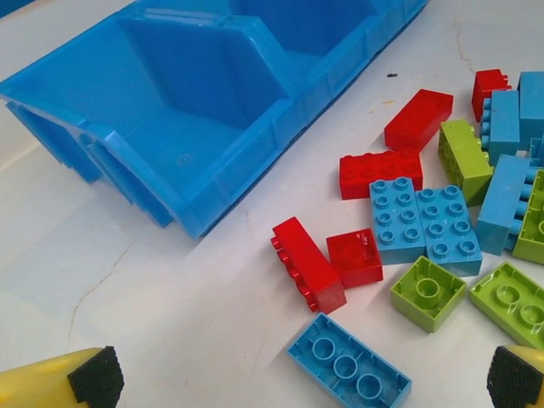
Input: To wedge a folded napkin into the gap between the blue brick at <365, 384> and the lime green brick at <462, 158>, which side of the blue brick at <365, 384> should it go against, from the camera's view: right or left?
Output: right
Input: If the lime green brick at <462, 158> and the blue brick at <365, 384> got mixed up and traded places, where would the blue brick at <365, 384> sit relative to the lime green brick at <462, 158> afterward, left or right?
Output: right
